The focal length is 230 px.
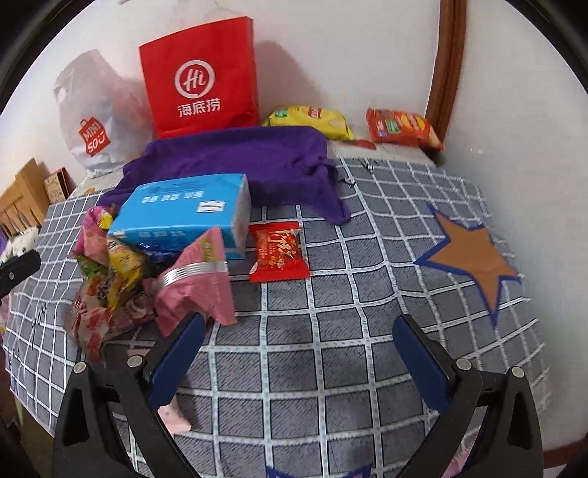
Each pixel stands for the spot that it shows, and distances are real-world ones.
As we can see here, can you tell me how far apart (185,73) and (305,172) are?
1.066 ft

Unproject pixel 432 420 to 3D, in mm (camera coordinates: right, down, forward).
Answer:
(109, 139, 121)

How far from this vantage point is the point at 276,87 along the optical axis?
438 mm

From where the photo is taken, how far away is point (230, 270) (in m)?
0.223

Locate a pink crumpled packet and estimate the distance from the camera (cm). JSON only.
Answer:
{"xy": [199, 283], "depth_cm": 15.7}

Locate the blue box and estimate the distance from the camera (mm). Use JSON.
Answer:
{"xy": [184, 213], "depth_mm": 194}

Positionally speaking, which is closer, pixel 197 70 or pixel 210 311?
pixel 210 311

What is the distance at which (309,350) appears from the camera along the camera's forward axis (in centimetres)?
17.0

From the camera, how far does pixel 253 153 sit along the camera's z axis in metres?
0.375

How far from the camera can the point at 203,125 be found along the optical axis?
1.280 ft

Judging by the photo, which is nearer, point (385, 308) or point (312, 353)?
point (312, 353)

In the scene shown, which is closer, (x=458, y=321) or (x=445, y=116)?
(x=458, y=321)

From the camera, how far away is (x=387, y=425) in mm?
126

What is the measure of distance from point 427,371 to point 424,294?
0.156 metres

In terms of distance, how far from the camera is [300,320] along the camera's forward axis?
0.189 meters

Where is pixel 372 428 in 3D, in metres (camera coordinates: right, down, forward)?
(0.056, 0.138, 0.127)

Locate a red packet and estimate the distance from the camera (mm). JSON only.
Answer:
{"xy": [278, 252], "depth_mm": 213}

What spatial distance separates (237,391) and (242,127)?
1.418ft

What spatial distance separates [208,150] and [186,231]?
27.9cm

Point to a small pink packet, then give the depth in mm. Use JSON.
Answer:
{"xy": [173, 416], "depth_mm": 118}

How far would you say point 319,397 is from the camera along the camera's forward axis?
0.147m
